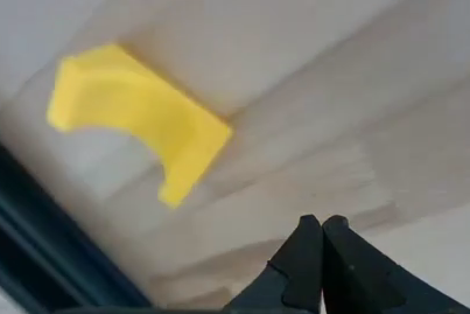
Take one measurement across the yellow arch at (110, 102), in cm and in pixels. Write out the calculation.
Physical size ≈ 6.9 cm
Edge pixels: (58, 65), (207, 171)
Size in the image = √((207 − 58)² + (171 − 65)²) = 183 px
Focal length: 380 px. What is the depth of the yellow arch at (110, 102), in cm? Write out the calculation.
Depth = focal length × physical size / size in the image = 380 × 6.9 / 183 = 14.3 cm
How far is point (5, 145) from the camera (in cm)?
19.5
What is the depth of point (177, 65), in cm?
14.8
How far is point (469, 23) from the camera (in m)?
0.114
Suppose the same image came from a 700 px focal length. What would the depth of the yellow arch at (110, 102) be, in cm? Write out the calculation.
Depth = focal length × physical size / size in the image = 700 × 6.9 / 183 = 26.4 cm
